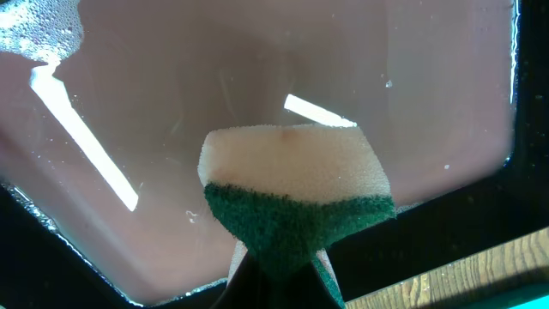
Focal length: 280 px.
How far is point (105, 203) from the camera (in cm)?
14.5
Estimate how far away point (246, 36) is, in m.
0.12
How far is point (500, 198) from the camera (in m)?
0.16
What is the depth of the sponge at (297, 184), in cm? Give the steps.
Real span ≈ 4.9 cm
Edges: (218, 219), (373, 151)
Apparent span = √((373 − 218)² + (219 − 151)²) = 169 px
Distance = focal length × real span / apparent span = 280 × 4.9 / 169 = 8.1 cm
